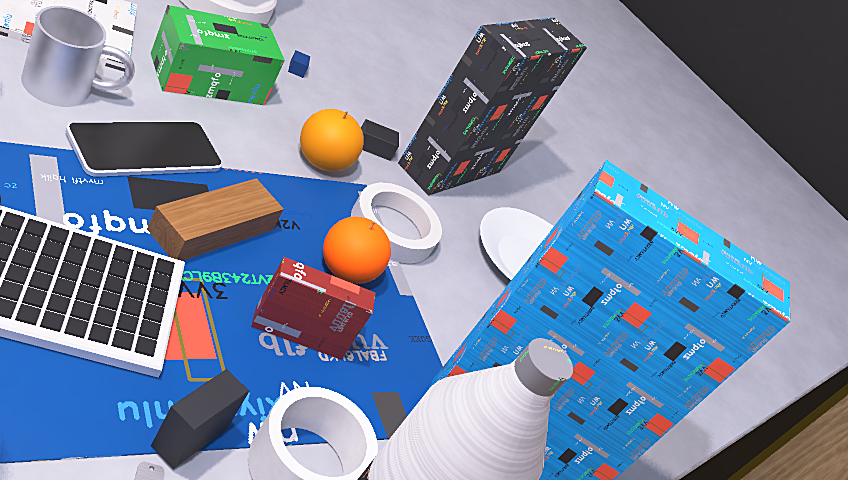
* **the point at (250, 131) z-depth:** 106.6cm
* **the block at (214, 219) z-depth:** 88.7cm
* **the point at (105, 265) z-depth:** 80.5cm
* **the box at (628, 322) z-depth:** 74.6cm
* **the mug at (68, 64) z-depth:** 91.2cm
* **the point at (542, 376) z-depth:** 51.7cm
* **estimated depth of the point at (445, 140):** 110.5cm
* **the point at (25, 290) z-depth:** 75.2cm
